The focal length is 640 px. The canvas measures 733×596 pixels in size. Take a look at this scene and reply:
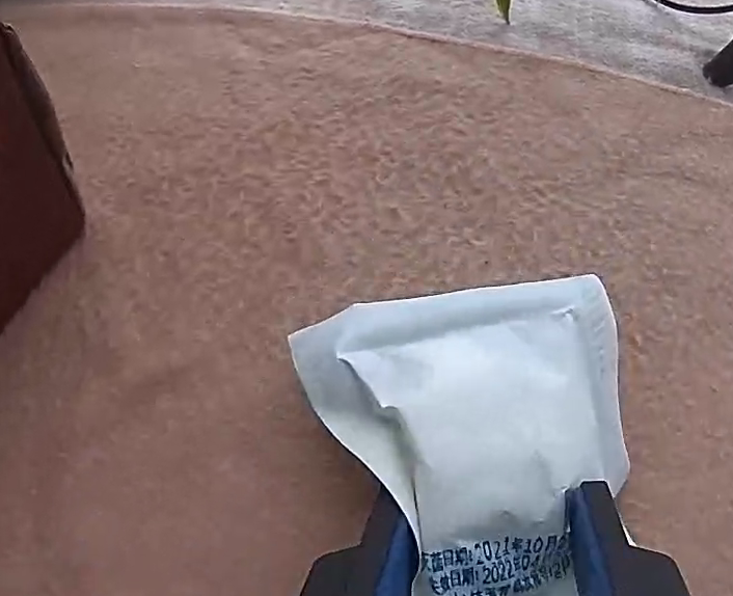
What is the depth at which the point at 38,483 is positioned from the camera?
0.133m

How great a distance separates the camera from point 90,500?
132 mm

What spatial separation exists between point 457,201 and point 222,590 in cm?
11.6

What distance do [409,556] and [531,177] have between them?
11.8cm

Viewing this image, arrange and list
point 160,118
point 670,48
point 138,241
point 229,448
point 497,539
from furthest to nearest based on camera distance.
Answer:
point 670,48, point 160,118, point 138,241, point 229,448, point 497,539

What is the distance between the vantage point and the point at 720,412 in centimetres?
14.0

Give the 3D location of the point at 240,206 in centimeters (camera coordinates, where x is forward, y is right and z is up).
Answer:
(17.4, -3.5, 2.5)

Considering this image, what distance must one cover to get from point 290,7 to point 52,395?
6.50 inches

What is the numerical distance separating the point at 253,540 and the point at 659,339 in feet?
0.363

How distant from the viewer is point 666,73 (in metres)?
0.214

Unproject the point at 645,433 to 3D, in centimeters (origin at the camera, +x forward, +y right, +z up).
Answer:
(13.8, 6.5, -3.2)

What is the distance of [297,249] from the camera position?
166 mm

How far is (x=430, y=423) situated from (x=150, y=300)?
0.267 ft

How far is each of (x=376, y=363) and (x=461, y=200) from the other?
64mm

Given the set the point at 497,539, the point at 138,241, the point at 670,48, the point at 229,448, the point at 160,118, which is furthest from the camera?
the point at 670,48

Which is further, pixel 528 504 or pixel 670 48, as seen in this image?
pixel 670 48

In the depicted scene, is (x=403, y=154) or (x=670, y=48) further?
(x=670, y=48)

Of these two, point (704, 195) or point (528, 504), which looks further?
point (704, 195)

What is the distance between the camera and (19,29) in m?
0.230

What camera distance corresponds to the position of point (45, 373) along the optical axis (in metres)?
0.148

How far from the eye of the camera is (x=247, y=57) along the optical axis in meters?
0.209

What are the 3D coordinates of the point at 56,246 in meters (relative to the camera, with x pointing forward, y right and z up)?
(0.162, -0.086, 0.015)

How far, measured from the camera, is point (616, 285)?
16.0 centimetres
